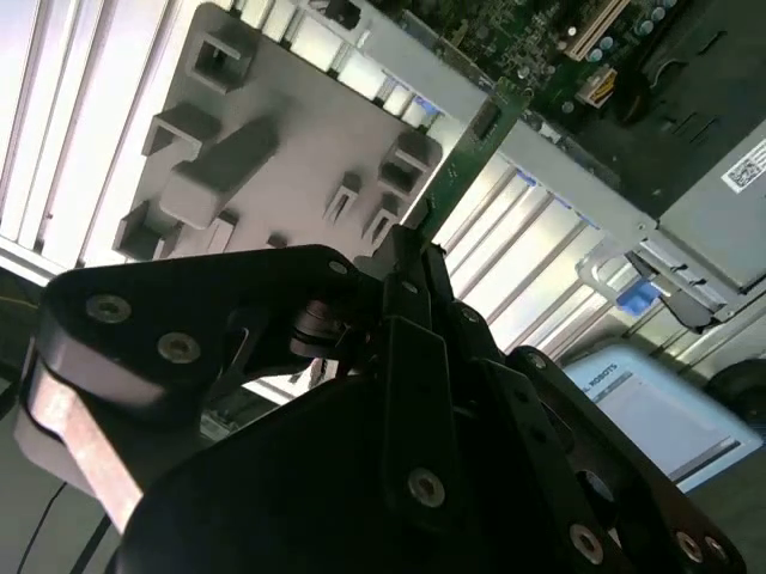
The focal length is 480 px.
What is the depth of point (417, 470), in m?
0.068
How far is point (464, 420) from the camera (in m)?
0.096
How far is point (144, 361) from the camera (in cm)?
7.0
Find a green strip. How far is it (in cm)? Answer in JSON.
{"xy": [461, 168], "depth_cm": 16.6}
